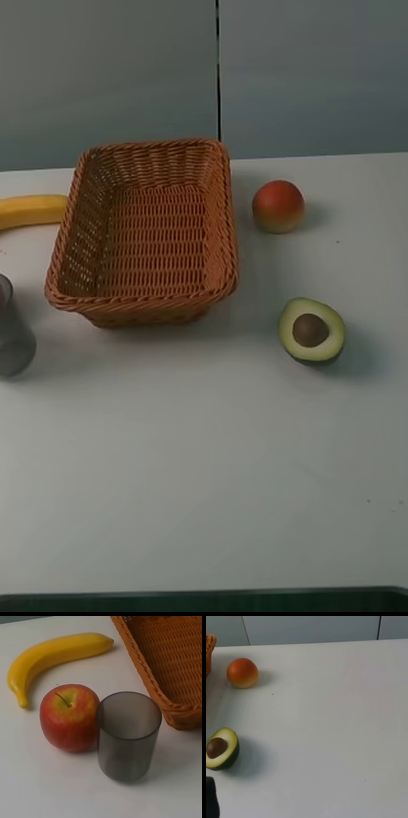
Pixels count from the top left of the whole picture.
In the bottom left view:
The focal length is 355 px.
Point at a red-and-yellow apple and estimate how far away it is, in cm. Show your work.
Location: (68, 716)
Edge pixels: (66, 751), (71, 684)
Size in the image = √((71 - 66)² + (751 - 684)²) = 67 px
Actual size ≈ 8.3 cm
Depth = focal length × actual size / size in the image = 355 × 8.3 / 67 = 44.0 cm
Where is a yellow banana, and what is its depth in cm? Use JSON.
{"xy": [53, 656], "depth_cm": 54.1}
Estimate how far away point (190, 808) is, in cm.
41.2
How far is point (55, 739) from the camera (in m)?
0.427
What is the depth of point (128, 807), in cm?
41.3
